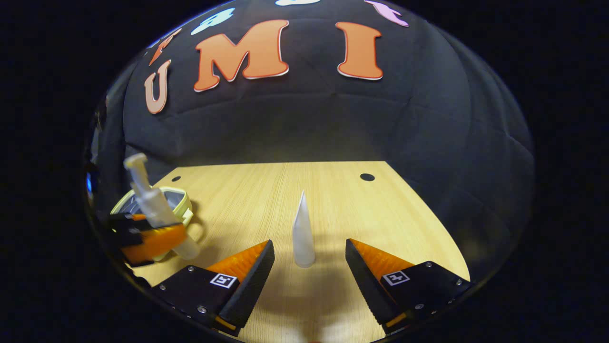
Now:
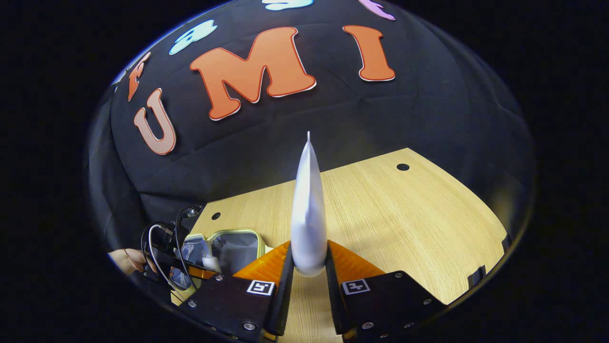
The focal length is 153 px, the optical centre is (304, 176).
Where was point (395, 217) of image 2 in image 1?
[324, 224]
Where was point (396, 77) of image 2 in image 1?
[382, 78]
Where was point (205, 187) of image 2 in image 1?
[177, 151]
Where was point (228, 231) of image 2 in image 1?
[169, 189]
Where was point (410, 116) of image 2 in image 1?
[393, 124]
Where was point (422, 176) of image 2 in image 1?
[384, 191]
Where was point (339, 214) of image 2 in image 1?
[268, 203]
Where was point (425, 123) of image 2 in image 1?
[411, 137]
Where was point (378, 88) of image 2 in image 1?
[357, 86]
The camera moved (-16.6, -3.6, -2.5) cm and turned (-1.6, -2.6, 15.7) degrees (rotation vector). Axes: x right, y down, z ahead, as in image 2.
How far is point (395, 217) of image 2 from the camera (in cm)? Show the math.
Match in image 1: (324, 224)
Lens distortion: too large to triangulate
Depth: about 36.9 cm
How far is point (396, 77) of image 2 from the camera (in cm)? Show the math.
Match in image 1: (382, 78)
Lens distortion: too large to triangulate
Depth: about 37.6 cm
